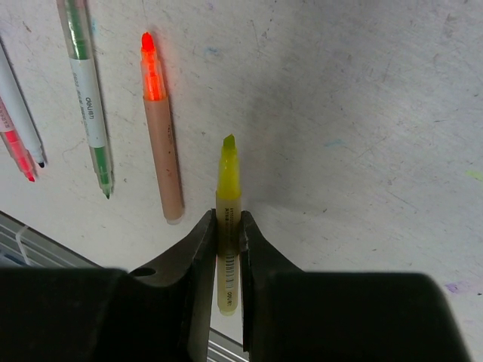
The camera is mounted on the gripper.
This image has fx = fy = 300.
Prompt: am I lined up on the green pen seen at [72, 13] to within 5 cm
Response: no

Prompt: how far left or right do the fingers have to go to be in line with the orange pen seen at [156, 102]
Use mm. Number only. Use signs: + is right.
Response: -31

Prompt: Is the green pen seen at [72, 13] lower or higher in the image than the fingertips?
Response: higher

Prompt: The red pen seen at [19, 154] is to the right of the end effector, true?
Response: no

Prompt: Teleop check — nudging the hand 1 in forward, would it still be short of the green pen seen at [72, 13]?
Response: yes

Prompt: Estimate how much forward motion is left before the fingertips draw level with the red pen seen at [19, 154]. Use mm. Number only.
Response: 56

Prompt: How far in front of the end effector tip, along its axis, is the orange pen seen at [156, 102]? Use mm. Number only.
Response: 29

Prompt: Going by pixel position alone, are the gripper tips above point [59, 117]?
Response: no

